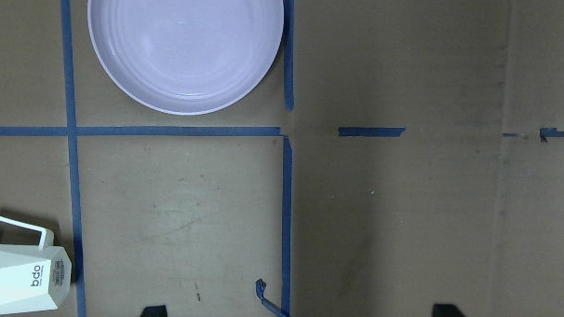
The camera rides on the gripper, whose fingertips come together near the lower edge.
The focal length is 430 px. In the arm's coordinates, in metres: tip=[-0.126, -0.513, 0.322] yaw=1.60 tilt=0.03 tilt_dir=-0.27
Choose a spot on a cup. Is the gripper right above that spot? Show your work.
Cup: pixel (15, 278)
Spot straight below the gripper: (282, 167)
Offset right in the picture ≈ -0.273 m
Offset up in the picture ≈ -0.101 m
Picture right, in the arm's axes = (cos(yaw), sin(yaw)) = (cos(1.60), sin(1.60)) = (-0.029, 1.000)
Picture up, in the arm's axes = (-sin(yaw), cos(yaw)) = (-1.000, -0.029)
Move = offset right * picture right + offset up * picture up = -0.273 * (-0.029, 1.000) + (-0.101) * (-1.000, -0.029) = (0.109, -0.270) m
Target = tip + move = (-0.126, -0.513) + (0.109, -0.270) = (-0.017, -0.783) m
Length of the move = sqrt(0.109^2 + (-0.270)^2) = 0.291 m
Lined up (within 0.02 m)? 0.291 >= 0.02, so no
